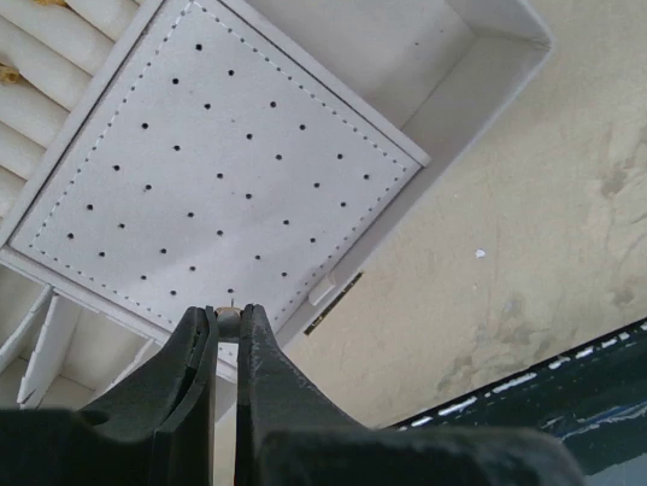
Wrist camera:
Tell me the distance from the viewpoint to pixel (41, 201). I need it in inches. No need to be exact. 6in
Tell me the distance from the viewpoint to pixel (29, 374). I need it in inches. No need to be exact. 7in
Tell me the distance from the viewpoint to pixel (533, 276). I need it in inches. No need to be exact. 12in
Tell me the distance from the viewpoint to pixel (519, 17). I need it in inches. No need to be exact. 6in
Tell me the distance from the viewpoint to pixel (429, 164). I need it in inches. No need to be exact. 7in
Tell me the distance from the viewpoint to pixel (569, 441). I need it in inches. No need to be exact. 15in
